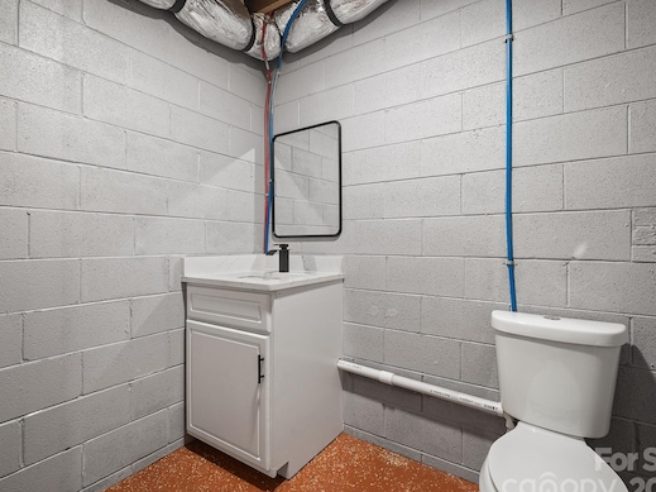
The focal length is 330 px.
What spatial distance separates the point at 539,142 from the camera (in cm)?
136

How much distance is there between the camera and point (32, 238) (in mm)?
1193

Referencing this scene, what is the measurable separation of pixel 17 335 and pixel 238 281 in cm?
80

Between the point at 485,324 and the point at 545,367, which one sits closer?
the point at 545,367

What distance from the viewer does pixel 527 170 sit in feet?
4.53

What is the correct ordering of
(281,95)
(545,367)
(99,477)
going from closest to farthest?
(545,367) → (99,477) → (281,95)

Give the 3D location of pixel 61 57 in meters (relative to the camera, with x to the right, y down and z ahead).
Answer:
(-1.05, -0.74, 1.27)

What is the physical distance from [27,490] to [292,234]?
1.59 metres

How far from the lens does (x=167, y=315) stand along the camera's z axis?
161 centimetres

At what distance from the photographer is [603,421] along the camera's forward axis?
1.09m

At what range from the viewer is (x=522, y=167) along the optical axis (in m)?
1.39

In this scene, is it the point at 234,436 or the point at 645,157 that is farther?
the point at 234,436

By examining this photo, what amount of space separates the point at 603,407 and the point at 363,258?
1.10 m

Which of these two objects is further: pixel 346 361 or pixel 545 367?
pixel 346 361

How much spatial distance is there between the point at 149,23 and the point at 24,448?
6.12ft

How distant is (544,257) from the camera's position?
53.0 inches

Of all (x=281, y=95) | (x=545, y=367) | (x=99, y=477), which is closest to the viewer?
(x=545, y=367)

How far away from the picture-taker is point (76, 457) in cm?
129

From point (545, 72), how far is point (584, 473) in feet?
4.63

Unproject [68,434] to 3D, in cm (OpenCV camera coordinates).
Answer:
(-104, 76, 127)

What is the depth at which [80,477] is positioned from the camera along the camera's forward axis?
130 cm

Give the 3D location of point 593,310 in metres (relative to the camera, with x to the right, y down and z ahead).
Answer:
(1.01, 0.25, 1.26)

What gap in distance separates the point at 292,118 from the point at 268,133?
8.1 inches
